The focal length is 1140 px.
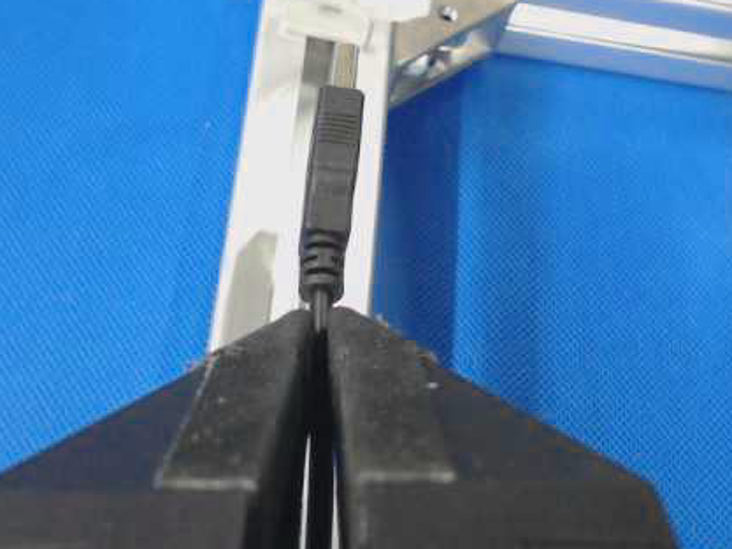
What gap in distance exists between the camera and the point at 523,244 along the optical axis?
9.48 inches

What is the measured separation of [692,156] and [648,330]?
1.84 inches

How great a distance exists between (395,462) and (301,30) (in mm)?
154

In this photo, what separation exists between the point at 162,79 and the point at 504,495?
0.186m

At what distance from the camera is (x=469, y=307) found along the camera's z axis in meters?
0.232

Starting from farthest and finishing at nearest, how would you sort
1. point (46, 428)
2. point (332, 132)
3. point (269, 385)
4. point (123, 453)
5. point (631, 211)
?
1. point (631, 211)
2. point (46, 428)
3. point (332, 132)
4. point (269, 385)
5. point (123, 453)

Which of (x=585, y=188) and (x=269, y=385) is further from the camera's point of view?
(x=585, y=188)

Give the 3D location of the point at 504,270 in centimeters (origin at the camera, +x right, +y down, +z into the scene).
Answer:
(2.9, -0.1, 23.7)

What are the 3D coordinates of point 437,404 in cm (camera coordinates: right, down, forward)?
(0.7, 1.2, 10.7)

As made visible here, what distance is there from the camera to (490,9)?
0.246 m

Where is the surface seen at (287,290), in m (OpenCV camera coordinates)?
(-0.014, 0.003, 0.207)

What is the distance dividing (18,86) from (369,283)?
94 millimetres

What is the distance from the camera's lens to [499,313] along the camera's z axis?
9.14 inches

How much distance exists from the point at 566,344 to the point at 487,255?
25 millimetres

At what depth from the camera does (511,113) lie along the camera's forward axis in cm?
25.8

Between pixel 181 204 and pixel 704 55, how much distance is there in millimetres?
121

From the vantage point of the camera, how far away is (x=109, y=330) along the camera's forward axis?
0.722 feet

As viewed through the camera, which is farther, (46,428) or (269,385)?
(46,428)

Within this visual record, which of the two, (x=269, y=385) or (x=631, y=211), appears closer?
(x=269, y=385)

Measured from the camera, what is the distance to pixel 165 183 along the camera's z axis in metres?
0.237

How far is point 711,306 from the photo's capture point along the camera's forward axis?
238 mm

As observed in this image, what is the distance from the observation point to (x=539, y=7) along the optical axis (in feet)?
0.831

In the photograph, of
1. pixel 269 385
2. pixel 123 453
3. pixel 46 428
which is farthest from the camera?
pixel 46 428
